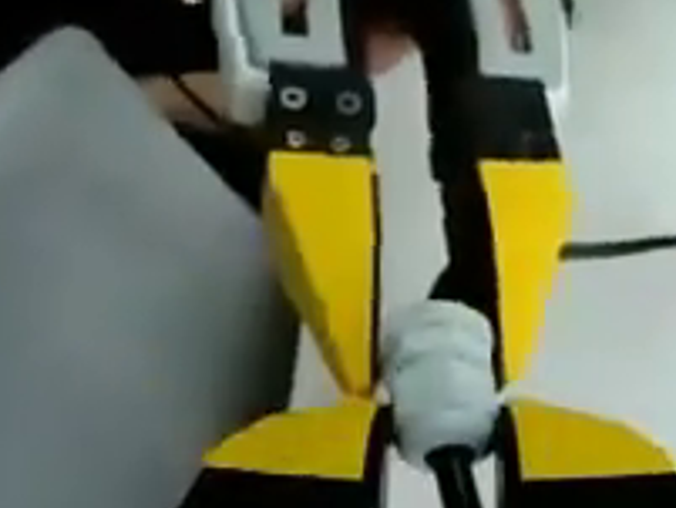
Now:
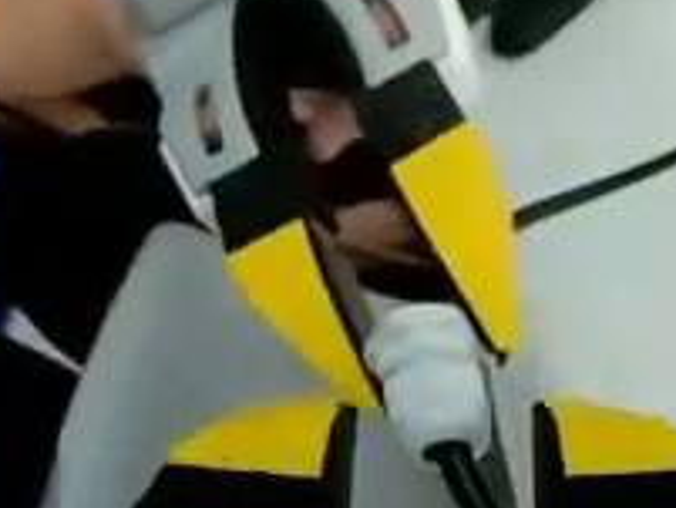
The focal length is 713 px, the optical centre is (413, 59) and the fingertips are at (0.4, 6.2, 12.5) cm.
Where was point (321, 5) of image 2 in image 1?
out of view
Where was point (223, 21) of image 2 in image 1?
out of view
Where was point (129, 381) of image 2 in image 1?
out of view
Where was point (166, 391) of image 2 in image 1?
[1, 193]
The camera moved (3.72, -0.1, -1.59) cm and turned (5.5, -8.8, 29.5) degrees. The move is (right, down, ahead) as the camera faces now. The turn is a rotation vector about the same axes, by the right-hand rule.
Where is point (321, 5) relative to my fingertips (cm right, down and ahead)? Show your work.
Match in image 1: out of view, so can't triangulate
Estimated depth: about 19.3 cm
Right of the camera = (x - centre x) * depth / focal length = (321 - 413) * 19.3 / 713 = -2.5 cm
Down from the camera = (y - centre y) * depth / focal length = (5 - 59) * 19.3 / 713 = -1.5 cm
From the fingertips = (right, down, depth) - fingertips = (-2.5, -1.5, 19.3) - (0.4, 6.2, 12.5) = (-2.9, -7.7, 6.8) cm
Between the fingers? no
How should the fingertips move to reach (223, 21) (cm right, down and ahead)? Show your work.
Match in image 1: out of view, so can't triangulate
Estimated depth: about 18.9 cm
Right of the camera: about -5.2 cm
Down from the camera: about -1.0 cm
From the fingertips = (right, down, depth) - fingertips = (-5.2, -1.0, 18.9) - (0.4, 6.2, 12.5) = (-5.6, -7.2, 6.4) cm
Between the fingers? no
